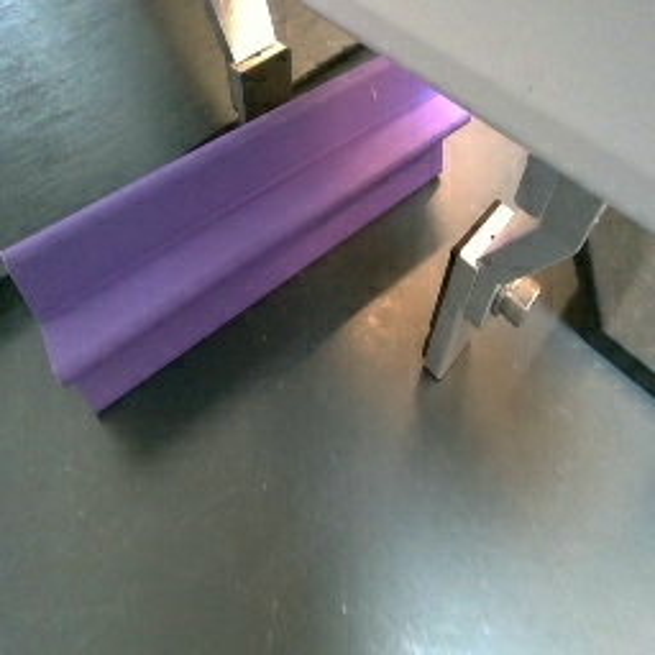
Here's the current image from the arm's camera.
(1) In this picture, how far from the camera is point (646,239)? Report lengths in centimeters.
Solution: Point (646,239) sits about 14.4 cm away.
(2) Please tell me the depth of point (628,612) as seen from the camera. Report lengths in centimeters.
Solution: The depth is 9.9 cm.
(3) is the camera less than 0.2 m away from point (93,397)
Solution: Yes
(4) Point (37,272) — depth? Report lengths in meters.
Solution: Close to 0.096 m.
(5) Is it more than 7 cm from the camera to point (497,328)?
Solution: Yes
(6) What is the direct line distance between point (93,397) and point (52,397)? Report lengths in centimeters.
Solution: About 1.7 cm apart.
